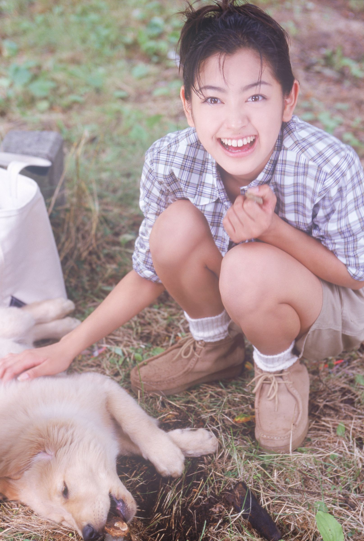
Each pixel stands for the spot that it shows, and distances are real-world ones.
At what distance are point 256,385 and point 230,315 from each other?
1.04 ft

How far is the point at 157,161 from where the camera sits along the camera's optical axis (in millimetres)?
1635

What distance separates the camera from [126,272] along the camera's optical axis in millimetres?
2484

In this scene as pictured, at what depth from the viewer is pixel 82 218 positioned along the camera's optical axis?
2.54 meters

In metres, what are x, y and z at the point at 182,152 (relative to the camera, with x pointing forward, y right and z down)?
(1.60, 0.00, -0.41)

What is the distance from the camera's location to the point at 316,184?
4.58ft

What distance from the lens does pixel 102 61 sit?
4.51 meters

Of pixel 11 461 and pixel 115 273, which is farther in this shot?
pixel 115 273

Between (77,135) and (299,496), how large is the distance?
2.89 metres

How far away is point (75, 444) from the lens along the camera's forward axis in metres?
1.42

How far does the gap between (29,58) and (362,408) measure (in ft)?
14.4

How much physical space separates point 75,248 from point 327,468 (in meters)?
1.63

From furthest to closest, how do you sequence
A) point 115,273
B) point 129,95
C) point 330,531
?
1. point 129,95
2. point 115,273
3. point 330,531

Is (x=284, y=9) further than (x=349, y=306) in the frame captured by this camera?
Yes

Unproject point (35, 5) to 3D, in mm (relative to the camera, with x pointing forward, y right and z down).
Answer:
(5641, -1810, -3281)

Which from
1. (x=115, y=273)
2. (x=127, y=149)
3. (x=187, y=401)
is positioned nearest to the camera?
(x=187, y=401)

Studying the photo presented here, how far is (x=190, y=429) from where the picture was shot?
65.7 inches

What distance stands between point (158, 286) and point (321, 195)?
2.52 feet

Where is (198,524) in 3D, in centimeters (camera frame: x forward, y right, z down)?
(142, 5, 79)

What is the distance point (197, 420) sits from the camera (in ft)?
5.78

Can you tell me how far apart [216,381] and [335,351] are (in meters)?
0.51

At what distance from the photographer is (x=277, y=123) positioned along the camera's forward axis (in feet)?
4.51
